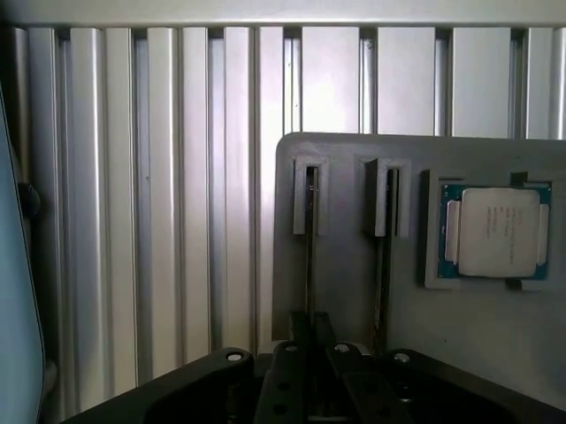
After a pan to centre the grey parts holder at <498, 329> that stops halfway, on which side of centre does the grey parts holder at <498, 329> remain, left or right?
right
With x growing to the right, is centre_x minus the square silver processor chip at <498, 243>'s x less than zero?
yes
